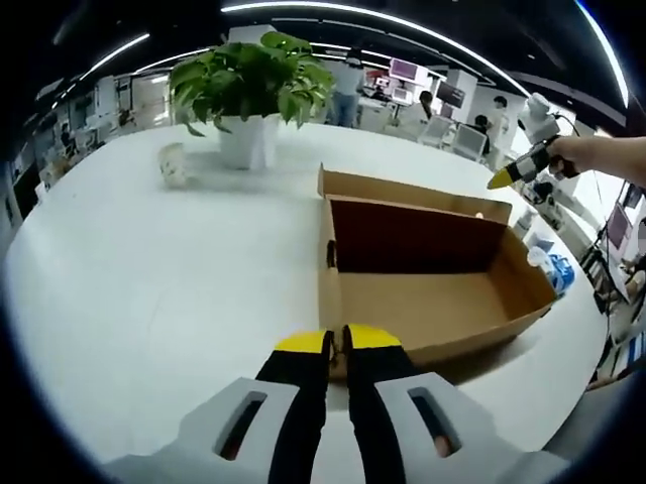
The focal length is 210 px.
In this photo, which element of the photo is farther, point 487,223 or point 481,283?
point 481,283

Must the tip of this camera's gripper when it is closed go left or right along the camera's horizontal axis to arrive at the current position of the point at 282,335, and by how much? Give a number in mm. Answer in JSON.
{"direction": "left", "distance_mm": 46}

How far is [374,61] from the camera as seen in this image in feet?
15.069

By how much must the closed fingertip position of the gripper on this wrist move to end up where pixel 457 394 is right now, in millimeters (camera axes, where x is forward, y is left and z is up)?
(-79, -43, -2)

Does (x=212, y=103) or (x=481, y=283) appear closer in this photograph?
(x=481, y=283)

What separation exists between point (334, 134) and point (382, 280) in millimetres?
689

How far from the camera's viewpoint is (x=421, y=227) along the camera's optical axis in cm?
24.0

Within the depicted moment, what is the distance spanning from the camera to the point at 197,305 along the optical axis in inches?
7.46

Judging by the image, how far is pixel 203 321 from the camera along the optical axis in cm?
17.8

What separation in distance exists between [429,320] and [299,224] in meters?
0.224

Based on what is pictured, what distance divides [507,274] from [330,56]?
6837 mm

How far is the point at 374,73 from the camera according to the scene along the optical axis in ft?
15.341

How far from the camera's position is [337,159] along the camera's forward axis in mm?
553

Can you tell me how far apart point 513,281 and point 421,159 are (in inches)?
23.73

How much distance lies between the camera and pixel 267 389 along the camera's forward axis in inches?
2.11

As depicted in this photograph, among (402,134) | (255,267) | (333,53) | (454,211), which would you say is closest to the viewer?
(255,267)

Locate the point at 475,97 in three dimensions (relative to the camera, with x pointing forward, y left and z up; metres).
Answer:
(4.400, -4.381, 4.168)

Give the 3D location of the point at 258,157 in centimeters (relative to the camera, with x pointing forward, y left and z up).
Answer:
(43.5, 16.3, 16.9)

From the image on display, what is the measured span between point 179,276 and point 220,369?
0.128m

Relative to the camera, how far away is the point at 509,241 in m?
0.247

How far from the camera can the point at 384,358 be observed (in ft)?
0.243

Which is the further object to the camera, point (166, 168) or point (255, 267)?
point (166, 168)

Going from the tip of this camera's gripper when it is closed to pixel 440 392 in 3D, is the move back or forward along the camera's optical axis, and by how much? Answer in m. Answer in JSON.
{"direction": "back", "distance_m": 0.077}

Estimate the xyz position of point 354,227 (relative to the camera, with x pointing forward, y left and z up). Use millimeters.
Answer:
(233, -25, 7)

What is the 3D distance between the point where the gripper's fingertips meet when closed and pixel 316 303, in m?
0.100

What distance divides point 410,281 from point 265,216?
0.232 meters

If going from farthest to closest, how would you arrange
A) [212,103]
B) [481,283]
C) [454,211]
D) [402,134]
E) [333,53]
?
1. [333,53]
2. [402,134]
3. [454,211]
4. [212,103]
5. [481,283]
